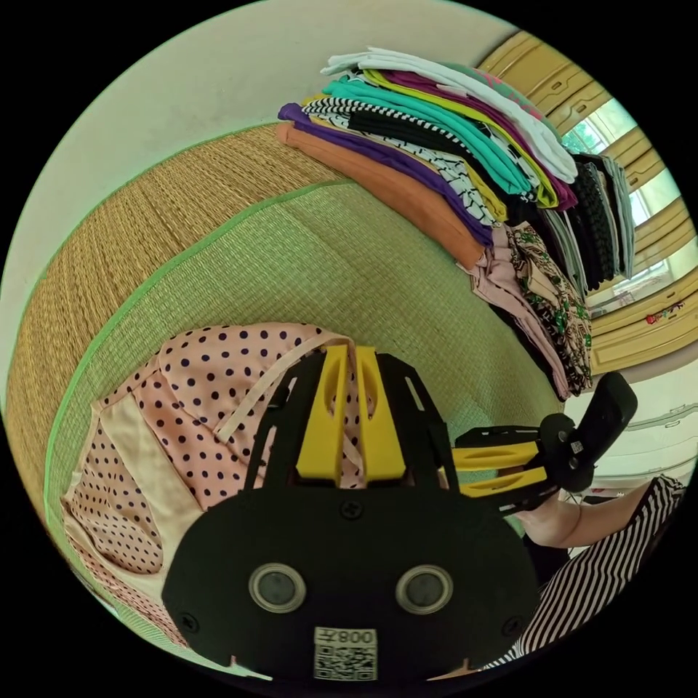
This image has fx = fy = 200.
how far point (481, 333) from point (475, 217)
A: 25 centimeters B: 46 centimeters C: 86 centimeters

A

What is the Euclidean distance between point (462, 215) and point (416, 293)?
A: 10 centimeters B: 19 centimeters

B

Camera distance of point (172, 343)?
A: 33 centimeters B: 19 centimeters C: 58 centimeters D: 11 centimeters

B

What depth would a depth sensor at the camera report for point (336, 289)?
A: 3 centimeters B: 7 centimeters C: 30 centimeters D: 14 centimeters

C

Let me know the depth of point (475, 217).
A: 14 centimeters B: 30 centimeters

B

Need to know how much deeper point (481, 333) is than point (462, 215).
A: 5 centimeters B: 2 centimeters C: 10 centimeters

C

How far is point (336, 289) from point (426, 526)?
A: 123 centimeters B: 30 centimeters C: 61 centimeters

B

